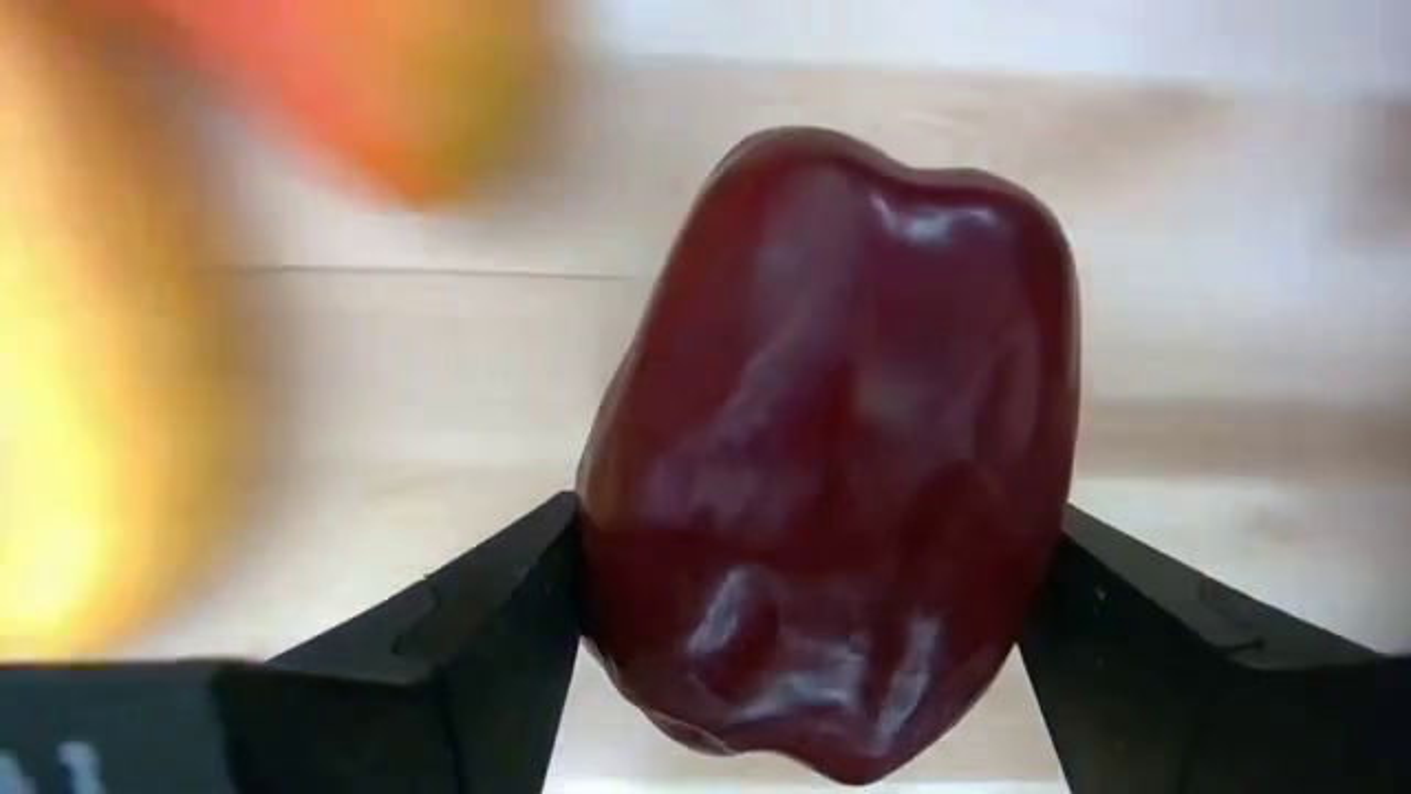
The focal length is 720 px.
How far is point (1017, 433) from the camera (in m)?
0.075
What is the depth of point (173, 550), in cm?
15.5
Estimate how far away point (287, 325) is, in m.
0.158
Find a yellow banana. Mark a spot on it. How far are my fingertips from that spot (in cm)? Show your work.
Where the fingertips would meet: at (781, 522), depth ≈ 10.9 cm
Yellow banana: at (120, 373), depth ≈ 13.7 cm
Ahead = object depth − fingertip depth = 13.7 − 10.9 = 2.8 cm
Right of the fingertips ≈ -12.4 cm
Down from the fingertips ≈ -2.4 cm
Straight-line distance = √(ahead² + right² + down²) = √(2.8² + (-12.4)² + (-2.4)²) = 12.9 cm
